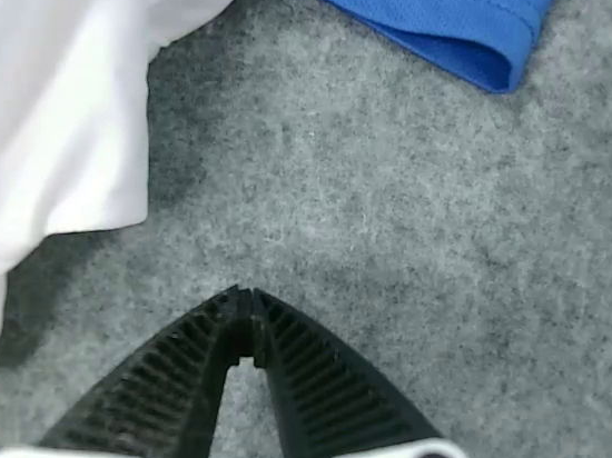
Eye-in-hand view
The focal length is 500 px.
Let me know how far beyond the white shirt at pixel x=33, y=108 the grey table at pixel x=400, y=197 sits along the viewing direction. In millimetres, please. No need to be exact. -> About 29 mm.
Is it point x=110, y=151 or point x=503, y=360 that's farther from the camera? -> Point x=503, y=360.
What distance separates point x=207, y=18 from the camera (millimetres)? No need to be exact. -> About 142 mm.
